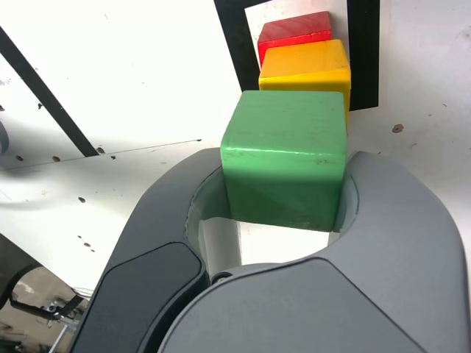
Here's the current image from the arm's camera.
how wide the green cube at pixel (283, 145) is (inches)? 1.6 inches
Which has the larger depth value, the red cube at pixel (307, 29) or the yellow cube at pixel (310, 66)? the red cube
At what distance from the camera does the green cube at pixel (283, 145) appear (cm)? 9.2 centimeters
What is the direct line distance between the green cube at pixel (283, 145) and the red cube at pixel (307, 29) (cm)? 10.4 centimeters
